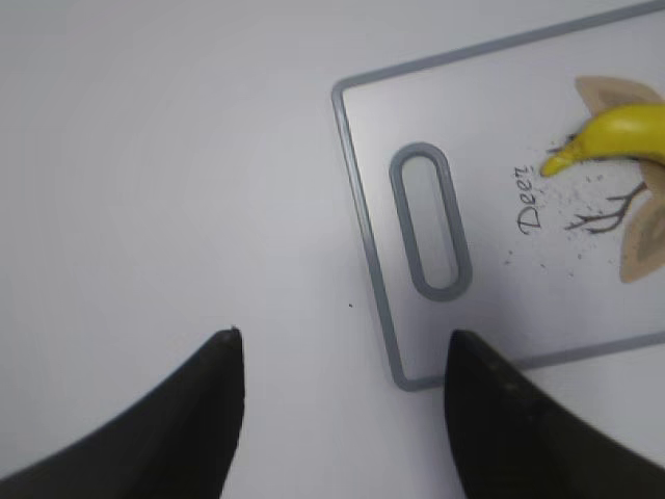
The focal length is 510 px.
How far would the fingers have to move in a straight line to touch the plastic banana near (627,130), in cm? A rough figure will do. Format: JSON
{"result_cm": 26}
